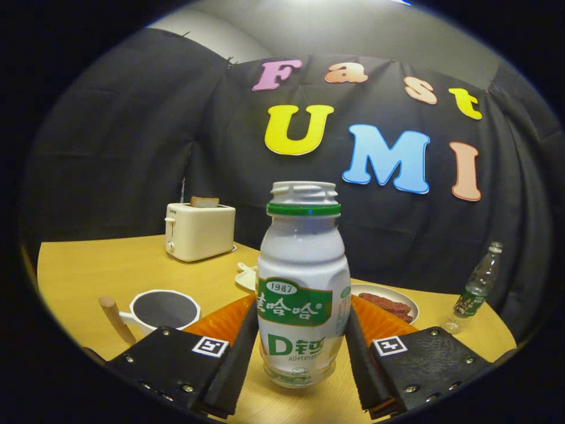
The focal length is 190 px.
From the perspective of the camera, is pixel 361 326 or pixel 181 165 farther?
pixel 181 165

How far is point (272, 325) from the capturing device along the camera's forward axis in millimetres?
90

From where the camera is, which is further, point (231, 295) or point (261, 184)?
point (261, 184)

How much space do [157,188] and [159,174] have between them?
0.075 meters

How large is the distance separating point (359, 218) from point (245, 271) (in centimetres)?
44.2

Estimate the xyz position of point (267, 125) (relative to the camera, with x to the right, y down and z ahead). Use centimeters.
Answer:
(-7.6, -45.1, 79.5)

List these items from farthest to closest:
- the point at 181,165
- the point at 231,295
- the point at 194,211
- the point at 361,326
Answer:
the point at 181,165 → the point at 194,211 → the point at 231,295 → the point at 361,326

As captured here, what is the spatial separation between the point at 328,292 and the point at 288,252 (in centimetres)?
3.0

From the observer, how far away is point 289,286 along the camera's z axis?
84mm

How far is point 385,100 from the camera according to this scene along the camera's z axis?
60.5cm

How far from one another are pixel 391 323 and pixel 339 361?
0.201 metres

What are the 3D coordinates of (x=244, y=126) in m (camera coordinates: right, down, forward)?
(-0.192, -0.474, 0.839)

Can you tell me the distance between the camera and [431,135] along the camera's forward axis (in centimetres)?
53.9

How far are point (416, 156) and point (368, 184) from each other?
0.239 m

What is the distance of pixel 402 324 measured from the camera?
0.252ft

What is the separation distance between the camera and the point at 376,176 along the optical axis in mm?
628

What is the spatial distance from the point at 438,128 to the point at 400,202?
42.5cm

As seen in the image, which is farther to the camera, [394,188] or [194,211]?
[394,188]

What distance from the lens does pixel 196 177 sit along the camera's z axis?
3.024 feet

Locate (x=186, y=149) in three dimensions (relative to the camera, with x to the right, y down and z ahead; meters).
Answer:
(-0.518, -0.385, 0.896)

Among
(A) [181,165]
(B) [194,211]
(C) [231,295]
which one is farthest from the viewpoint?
(A) [181,165]

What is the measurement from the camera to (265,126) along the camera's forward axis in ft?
2.617

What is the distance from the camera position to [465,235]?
1.582ft
